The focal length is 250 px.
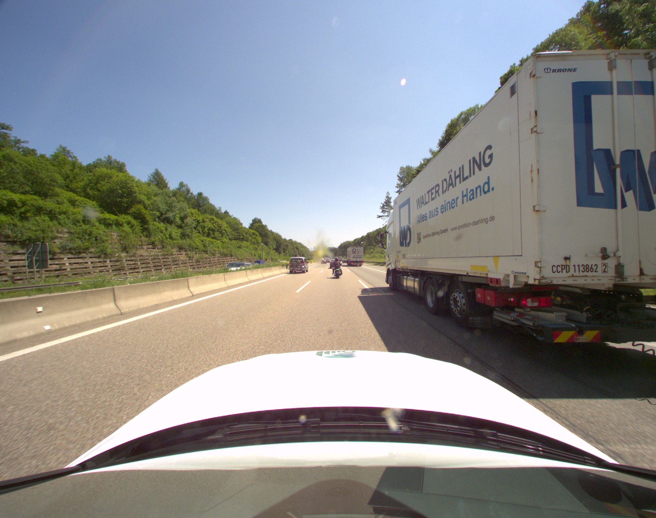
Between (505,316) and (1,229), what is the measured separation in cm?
3754

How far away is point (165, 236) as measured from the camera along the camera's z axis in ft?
143

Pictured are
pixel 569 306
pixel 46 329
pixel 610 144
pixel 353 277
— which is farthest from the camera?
pixel 353 277

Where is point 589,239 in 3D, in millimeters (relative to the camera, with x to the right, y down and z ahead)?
(2589, -176, 2478)

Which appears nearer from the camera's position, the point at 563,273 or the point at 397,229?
the point at 563,273

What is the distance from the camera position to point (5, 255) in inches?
866

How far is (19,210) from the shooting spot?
2377 centimetres

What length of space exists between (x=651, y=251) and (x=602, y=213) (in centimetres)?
62

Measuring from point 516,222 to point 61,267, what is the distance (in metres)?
38.9

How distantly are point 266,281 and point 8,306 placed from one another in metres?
12.5

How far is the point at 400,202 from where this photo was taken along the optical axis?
9.25 meters

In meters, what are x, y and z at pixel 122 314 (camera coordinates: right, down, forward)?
(-6.04, 1.62, 7.05)

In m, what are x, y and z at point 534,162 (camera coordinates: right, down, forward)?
(2.54, -1.18, 3.09)

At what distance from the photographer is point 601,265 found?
2.49 meters

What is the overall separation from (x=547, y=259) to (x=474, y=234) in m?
1.56

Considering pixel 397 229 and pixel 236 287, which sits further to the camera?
pixel 236 287

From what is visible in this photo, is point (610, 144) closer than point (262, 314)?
Yes

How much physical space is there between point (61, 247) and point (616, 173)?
40.3 meters

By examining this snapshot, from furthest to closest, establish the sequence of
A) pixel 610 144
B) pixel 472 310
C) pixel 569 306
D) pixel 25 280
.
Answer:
pixel 25 280, pixel 472 310, pixel 569 306, pixel 610 144

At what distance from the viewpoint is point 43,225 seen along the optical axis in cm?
2546

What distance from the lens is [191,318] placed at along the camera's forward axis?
6384mm

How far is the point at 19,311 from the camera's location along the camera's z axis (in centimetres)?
496

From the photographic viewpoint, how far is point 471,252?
14.8 feet
